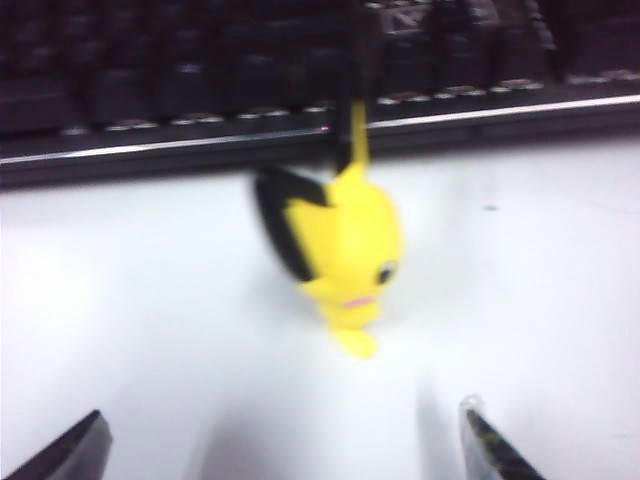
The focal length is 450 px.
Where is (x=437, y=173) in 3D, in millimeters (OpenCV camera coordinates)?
(43, -25, 177)

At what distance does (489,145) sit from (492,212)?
36 mm

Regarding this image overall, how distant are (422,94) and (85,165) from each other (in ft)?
0.41

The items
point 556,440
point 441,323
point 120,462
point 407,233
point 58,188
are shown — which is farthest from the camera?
point 58,188

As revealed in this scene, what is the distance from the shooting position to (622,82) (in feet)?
0.50

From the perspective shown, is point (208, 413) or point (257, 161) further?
point (257, 161)

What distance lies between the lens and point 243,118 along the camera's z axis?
16.3cm

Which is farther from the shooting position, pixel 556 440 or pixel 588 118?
pixel 588 118

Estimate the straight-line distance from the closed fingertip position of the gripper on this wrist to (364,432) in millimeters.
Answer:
34

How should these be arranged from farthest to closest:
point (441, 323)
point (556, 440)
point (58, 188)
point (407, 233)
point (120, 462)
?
point (58, 188), point (407, 233), point (441, 323), point (556, 440), point (120, 462)

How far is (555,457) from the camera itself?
0.375 feet

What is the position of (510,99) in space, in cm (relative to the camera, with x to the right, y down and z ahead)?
(6.2, -4.7, 15.4)

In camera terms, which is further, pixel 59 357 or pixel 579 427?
pixel 59 357

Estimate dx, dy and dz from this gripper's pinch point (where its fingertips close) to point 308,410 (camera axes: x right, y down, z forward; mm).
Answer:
(4, 10, 29)

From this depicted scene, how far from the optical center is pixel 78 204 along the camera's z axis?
178mm

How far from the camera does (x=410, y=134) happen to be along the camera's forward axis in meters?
0.16

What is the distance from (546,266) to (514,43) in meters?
0.08

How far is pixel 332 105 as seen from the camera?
0.16 meters

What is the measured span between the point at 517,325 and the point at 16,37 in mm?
216

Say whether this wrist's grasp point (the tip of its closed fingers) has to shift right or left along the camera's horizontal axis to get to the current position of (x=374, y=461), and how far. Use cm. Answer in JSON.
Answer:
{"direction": "right", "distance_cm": 2.1}

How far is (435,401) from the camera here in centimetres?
12.4

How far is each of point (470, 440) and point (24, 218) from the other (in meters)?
0.17

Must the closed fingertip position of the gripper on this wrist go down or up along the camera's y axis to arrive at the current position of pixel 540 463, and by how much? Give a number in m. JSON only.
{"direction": "down", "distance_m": 0.019}

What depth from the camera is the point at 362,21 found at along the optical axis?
17.2cm

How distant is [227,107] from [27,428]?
115mm

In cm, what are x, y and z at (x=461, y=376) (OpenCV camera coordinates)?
(3.8, 3.9, 12.8)

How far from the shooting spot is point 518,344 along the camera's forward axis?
5.23 inches
